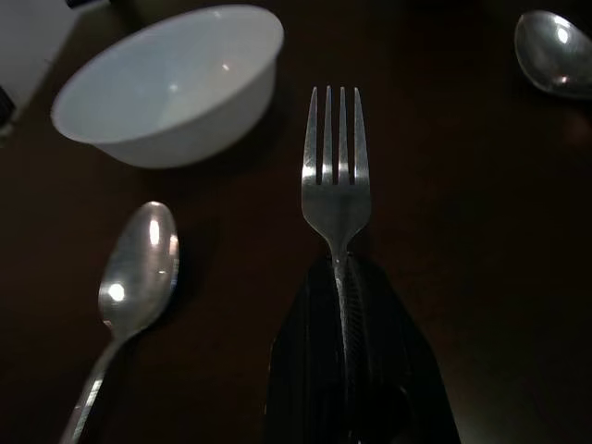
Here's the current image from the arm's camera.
Operator: Farther one, the point at [345, 382] or the fork at [336, 205]? Not visible? Then just say 'absent'.
Robot: the fork at [336, 205]
Operator: Determine whether the point at [260, 120] or the point at [388, 244] is closer to the camera.
Robot: the point at [388, 244]
